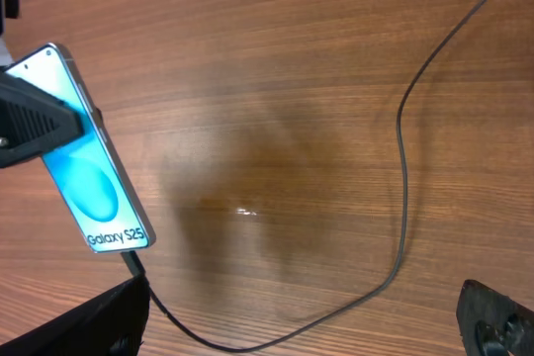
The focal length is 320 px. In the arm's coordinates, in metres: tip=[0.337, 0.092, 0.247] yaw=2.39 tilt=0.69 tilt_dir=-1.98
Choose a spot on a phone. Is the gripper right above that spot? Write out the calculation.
Phone: at (85, 168)
Spot straight below the gripper: (369, 260)
Gap right in the picture ≈ -0.179 m
Gap up in the picture ≈ 0.067 m
Picture right, in the arm's axes = (cos(yaw), sin(yaw)) = (cos(2.39), sin(2.39)) = (-0.731, 0.683)
Picture up, in the arm's axes = (-sin(yaw), cos(yaw)) = (-0.683, -0.731)
Move = gap right × picture right + gap up × picture up = -0.179 × (-0.731, 0.683) + 0.067 × (-0.683, -0.731) = (0.085, -0.171) m
Target = tip + move = (0.337, 0.092) + (0.085, -0.171) = (0.422, -0.079) m
Distance to move = √(0.085² + (-0.171)²) = 0.191 m
Lined up (within 0.02 m)? 0.191 ≥ 0.02, so no
